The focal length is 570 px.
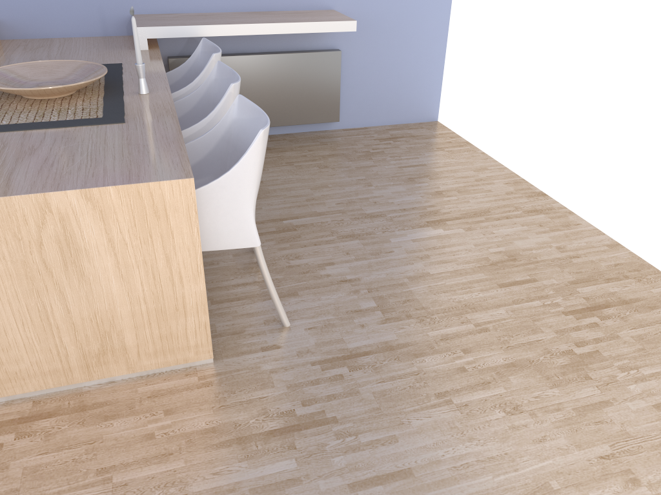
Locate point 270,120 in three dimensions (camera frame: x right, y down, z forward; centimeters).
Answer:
(-42, -89, 403)

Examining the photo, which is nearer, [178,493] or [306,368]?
[178,493]

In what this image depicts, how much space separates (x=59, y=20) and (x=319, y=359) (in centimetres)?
272

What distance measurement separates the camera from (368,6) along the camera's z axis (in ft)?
12.9

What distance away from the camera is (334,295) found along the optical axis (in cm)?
243

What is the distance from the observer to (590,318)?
233cm

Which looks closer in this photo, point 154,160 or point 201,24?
point 154,160

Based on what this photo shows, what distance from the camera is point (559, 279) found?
101 inches

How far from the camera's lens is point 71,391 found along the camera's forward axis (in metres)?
1.92

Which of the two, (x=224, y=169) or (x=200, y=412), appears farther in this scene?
(x=224, y=169)

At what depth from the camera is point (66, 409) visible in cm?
185

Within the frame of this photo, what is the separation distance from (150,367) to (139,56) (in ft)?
4.21

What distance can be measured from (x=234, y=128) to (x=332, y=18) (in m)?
1.65

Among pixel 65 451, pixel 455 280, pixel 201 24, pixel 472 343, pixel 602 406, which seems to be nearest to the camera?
pixel 65 451

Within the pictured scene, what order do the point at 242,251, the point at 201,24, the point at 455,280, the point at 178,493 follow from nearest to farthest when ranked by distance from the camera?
1. the point at 178,493
2. the point at 455,280
3. the point at 242,251
4. the point at 201,24

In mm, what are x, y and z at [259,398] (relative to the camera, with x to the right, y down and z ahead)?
(-238, 504, 1907)

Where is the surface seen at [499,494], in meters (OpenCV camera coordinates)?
(0.48, 0.70, 1.61)

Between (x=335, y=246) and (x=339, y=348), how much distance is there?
76 cm

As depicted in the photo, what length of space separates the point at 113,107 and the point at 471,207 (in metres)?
1.92

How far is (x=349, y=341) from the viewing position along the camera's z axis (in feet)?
7.13

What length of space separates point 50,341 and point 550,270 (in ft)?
6.84

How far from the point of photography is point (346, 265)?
2.64 meters

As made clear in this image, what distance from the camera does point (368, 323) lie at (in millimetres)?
2268
